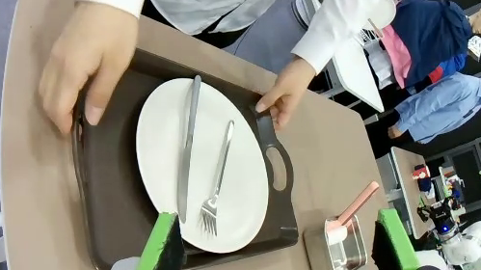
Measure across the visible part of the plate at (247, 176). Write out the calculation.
Real span ≈ 25.1 cm
Edge pixels: (167, 82), (237, 249)
Apparent span = √((237 - 167)² + (249 - 82)²) = 181 px
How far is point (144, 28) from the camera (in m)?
0.505
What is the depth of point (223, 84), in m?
0.576
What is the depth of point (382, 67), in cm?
205.8
